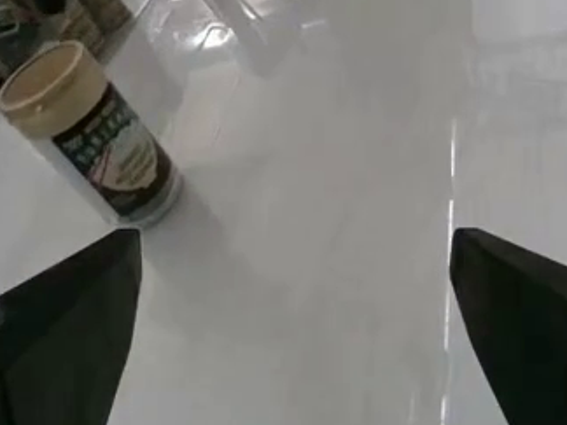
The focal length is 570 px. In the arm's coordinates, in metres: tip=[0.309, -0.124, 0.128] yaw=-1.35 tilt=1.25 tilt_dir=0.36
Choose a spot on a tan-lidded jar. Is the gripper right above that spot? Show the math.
Tan-lidded jar: pixel (88, 154)
Where the gripper would land: below the picture
Gap right in the picture ~ -0.135 m
Gap up in the picture ~ 0.169 m
Picture right, in the arm's axes = (cos(yaw), sin(yaw)) = (cos(-1.35), sin(-1.35)) = (0.219, -0.976)
Picture up, in the arm's axes = (-sin(yaw), cos(yaw)) = (0.976, 0.219)
Move = gap right * picture right + gap up * picture up = -0.135 * (0.219, -0.976) + 0.169 * (0.976, 0.219) = (0.135, 0.169) m
Goal = tip + move = (0.309, -0.124) + (0.135, 0.169) = (0.444, 0.045) m
Distance to move = sqrt(0.135**2 + 0.169**2) = 0.216 m
Lined up (within 0.02 m)? 0.216 >= 0.02, so no
